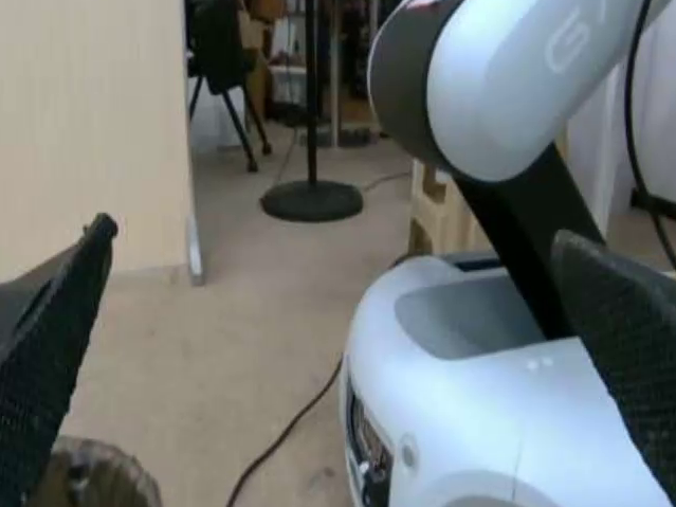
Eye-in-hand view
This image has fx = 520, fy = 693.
Point (139, 386) sits 943 mm from the camera.
Point (646, 68) sits 1835 mm from the camera.
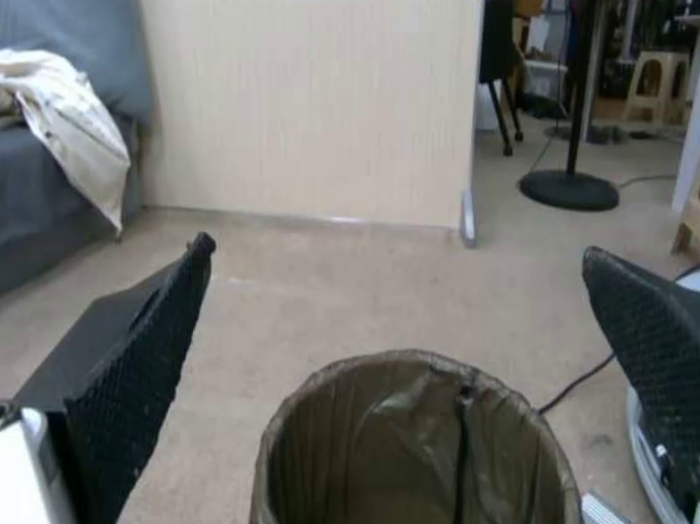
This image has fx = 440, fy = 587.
Point (461, 258) sits 1270 mm from the camera.
Point (25, 142) sits 1107 mm from the camera.
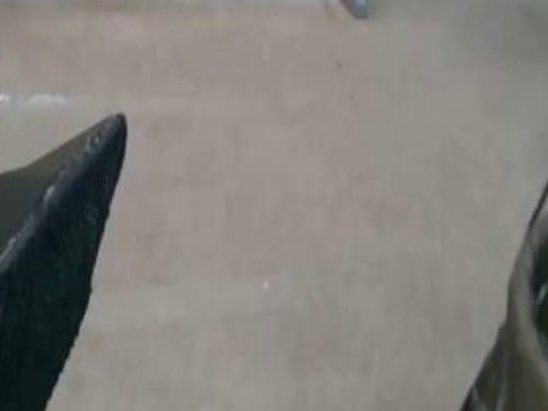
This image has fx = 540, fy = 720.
Point (236, 336) sits 606 mm from the camera.
Point (129, 396) sits 543 mm from the camera.
